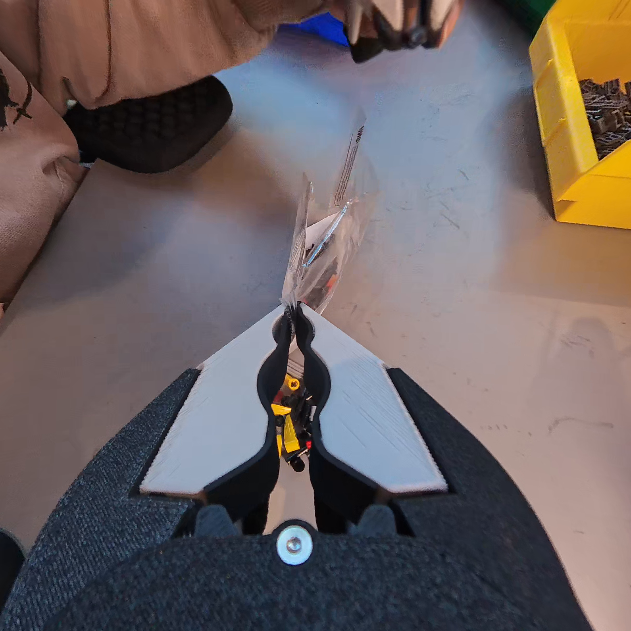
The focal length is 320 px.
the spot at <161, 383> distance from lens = 21 cm.
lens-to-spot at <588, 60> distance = 35 cm.
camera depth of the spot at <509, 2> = 42 cm.
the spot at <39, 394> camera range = 21 cm.
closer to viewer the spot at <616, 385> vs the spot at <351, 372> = The spot at <351, 372>.
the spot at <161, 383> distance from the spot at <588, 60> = 49 cm.
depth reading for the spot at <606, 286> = 26 cm.
